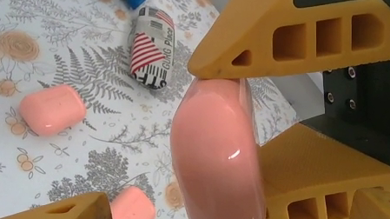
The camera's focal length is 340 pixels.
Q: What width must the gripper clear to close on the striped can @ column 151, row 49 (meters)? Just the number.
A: 0.065
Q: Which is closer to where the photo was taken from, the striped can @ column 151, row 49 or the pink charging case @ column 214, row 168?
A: pink charging case
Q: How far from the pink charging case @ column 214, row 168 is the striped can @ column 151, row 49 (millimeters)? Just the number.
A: 411
